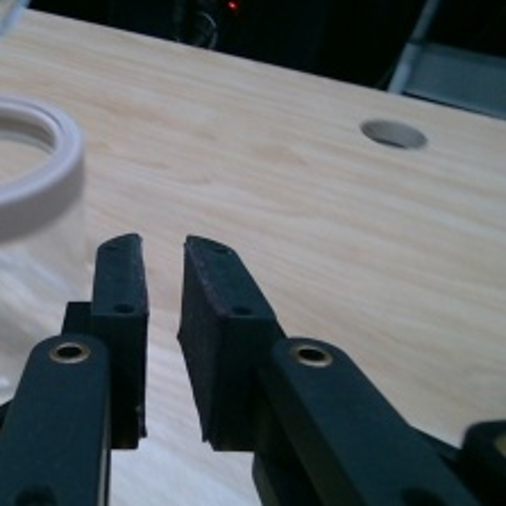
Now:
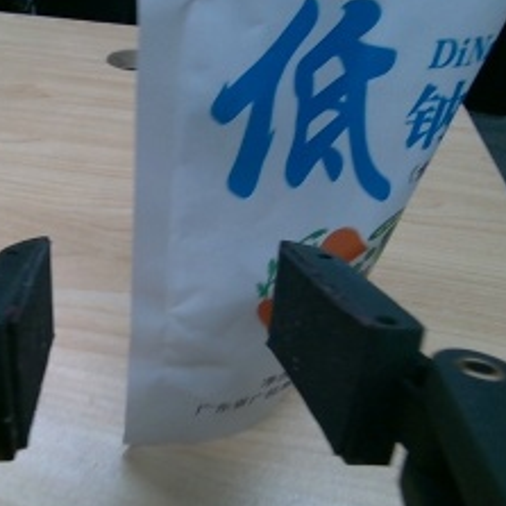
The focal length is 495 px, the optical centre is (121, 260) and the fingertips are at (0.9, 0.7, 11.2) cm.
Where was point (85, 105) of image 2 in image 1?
[347, 182]
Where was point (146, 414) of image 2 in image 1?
out of view
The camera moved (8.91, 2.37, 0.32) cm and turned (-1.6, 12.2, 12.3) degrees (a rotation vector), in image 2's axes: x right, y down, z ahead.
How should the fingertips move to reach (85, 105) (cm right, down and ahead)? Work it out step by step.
Match in image 1: (347, 182)
Lens distortion: small
With the camera's turn undone = (347, 182) rotated by (1.6, -12.2, -12.3) degrees = (210, 141)
Parallax in x = 210 - 85 = 125 px
Pixels from centre = 210 - 121 = 89 px
Depth = (focal length × move right - pixels from centre × move ahead) / parallax = (495 × 8.91 - 89 × 0.32) / 125 = (4410.45 - 28.48) / 125 = 4381.97 / 125 = 35.1 cm
Right of the camera = (x - centre x) × depth / focal length = (85 - 121) × 35.1 / 495 = -2.6 cm
Down from the camera = (y - centre y) × depth / focal length = (105 - 260) × 35.1 / 495 = -11.0 cm
From the fingertips = (right, down, depth) - fingertips = (-2.6, -11.0, 35.1) - (0.9, 0.7, 11.2) = (-3.5, -11.7, 23.9) cm
Between the fingers? no
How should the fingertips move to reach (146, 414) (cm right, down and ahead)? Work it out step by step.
Match in image 1: out of view, so can't triangulate
Estimated depth ≈ 14.6 cm
Right of the camera = (x - centre x) × depth / focal length = (146 - 121) × 14.6 / 495 = 0.7 cm
Down from the camera = (y - centre y) × depth / focal length = (414 - 260) × 14.6 / 495 = 4.5 cm
From the fingertips = (right, down, depth) - fingertips = (0.7, 4.5, 14.6) - (0.9, 0.7, 11.2) = (-0.2, 3.8, 3.4) cm
Between the fingers? no
